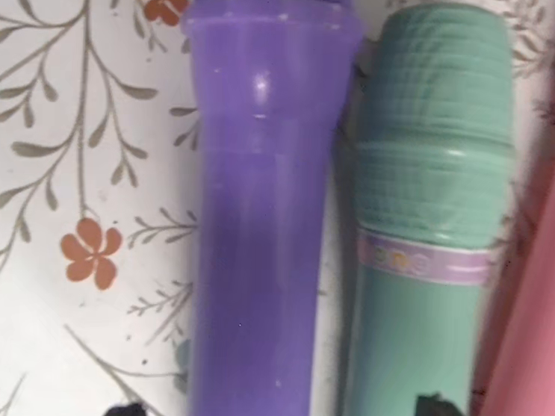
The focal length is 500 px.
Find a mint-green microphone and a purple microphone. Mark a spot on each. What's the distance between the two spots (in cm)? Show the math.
Mint-green microphone: at (437, 111), depth ≈ 13.4 cm
Purple microphone: at (273, 27), depth ≈ 11.7 cm
Offset in the image plane ≈ 4.7 cm
Depth offset = 13.4 - 11.7 = 1.7 cm
Straight-line distance = √(offset in the image plane² + depth offset²) = √(4.7² + 1.7²) = 5.0 cm
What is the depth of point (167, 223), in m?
0.155
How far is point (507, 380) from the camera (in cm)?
15.7
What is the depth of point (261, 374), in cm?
12.3
